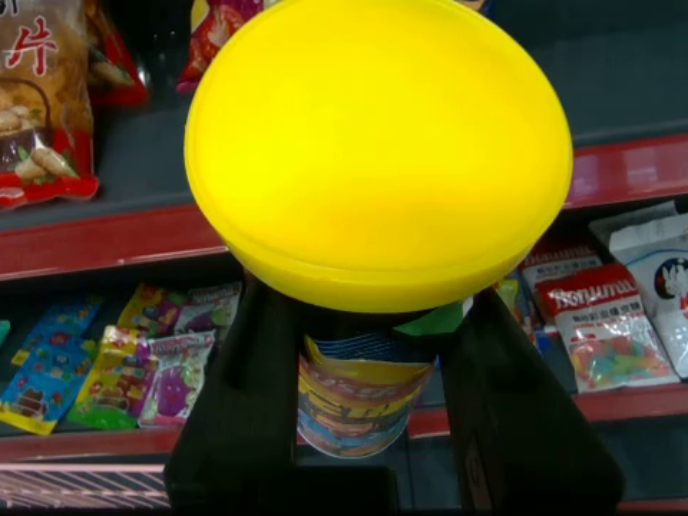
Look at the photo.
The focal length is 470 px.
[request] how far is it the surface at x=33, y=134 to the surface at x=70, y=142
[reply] Straight line: 0.025 m.
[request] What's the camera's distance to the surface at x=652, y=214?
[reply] Looks like 0.718 m.
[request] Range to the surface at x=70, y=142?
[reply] The surface at x=70, y=142 sits about 0.364 m away.
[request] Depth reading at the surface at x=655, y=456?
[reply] That's 0.919 m.
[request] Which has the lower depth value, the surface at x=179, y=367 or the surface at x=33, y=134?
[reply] The closer one is the surface at x=33, y=134.
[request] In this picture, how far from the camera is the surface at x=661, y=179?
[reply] About 0.302 m.
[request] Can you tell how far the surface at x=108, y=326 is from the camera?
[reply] Looks like 0.749 m.
